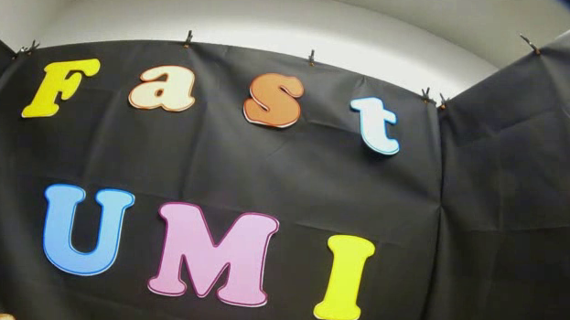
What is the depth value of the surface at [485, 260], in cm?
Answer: roughly 70.2 centimeters
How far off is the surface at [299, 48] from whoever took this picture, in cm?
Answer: roughly 120.2 centimeters
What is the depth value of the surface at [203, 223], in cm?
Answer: roughly 77.4 centimeters
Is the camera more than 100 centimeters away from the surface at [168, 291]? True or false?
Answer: false
